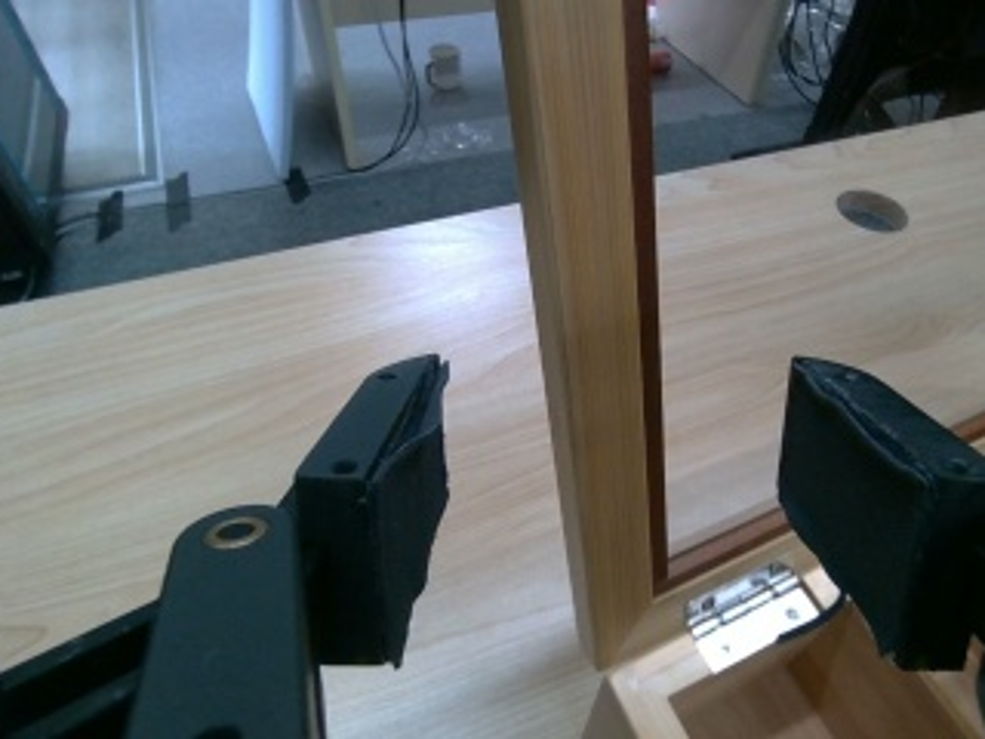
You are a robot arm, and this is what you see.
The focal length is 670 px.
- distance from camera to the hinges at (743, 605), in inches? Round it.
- About 8 in
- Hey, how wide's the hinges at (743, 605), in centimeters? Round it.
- About 2 cm
